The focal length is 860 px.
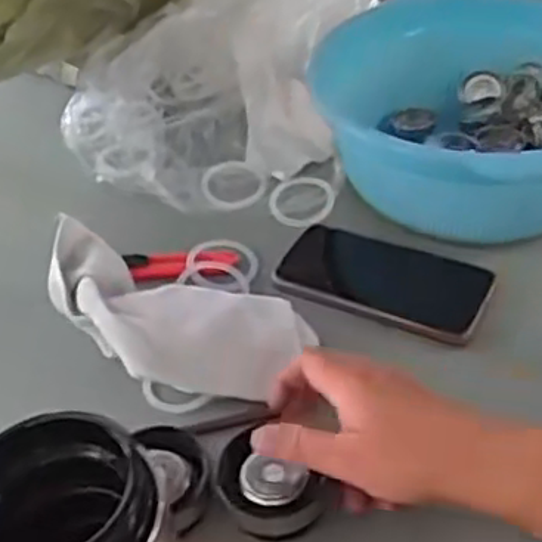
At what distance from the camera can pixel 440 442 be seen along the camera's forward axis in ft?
1.60

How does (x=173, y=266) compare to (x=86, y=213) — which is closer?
(x=173, y=266)

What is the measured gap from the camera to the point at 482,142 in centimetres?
80.0

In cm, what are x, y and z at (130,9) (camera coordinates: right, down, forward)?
(-13.0, -24.2, 79.4)

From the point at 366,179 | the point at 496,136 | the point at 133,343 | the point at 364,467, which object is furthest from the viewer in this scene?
the point at 496,136

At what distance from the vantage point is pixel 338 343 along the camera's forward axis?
63.7 cm

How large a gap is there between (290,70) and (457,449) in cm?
44.3

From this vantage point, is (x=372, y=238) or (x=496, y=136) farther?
(x=496, y=136)

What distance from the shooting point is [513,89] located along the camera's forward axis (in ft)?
2.73

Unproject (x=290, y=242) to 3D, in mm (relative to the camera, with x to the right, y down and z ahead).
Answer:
(16, -24, 736)

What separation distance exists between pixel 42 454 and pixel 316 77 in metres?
0.58

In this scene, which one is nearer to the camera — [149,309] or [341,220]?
[149,309]

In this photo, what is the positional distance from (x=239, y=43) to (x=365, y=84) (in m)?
0.13

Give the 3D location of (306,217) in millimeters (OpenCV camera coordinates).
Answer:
(31, -47, 759)

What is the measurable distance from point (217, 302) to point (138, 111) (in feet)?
0.91

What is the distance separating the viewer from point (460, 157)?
619mm

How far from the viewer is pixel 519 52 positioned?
0.81 m

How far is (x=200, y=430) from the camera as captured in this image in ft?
1.97

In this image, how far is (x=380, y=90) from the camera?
83.3cm

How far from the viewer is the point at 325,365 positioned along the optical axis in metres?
0.53

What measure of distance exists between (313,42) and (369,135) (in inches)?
7.46

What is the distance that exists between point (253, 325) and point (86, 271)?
13.9cm

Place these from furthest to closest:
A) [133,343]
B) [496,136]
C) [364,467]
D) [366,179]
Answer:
[496,136]
[366,179]
[133,343]
[364,467]
